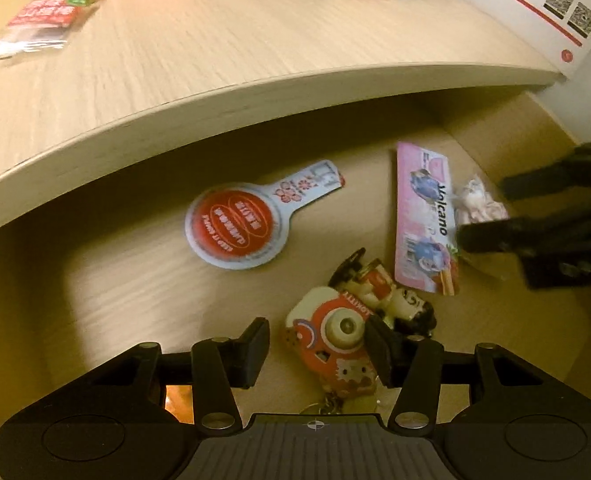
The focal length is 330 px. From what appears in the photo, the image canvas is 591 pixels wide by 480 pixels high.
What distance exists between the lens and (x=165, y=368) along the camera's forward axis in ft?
0.281

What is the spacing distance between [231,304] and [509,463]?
168mm

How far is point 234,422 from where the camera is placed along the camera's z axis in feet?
0.198

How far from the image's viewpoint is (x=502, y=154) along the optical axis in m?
0.262

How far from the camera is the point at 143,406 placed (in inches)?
2.39

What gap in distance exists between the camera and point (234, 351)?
0.327ft

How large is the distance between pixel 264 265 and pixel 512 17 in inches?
12.42

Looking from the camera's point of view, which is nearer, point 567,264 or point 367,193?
point 567,264

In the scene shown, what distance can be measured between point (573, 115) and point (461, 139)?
12.5 cm

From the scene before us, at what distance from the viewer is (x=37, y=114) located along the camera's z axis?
0.297 feet

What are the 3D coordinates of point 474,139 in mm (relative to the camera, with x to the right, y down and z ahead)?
(175, -100, 281)

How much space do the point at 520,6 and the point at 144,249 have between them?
1.227 feet

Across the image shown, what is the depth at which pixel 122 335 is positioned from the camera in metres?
0.166

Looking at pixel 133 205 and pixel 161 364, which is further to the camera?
pixel 133 205

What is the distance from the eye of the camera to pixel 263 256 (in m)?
0.205

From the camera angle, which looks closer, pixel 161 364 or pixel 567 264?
pixel 161 364

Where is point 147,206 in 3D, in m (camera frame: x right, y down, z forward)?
(-0.101, -0.023, 0.210)
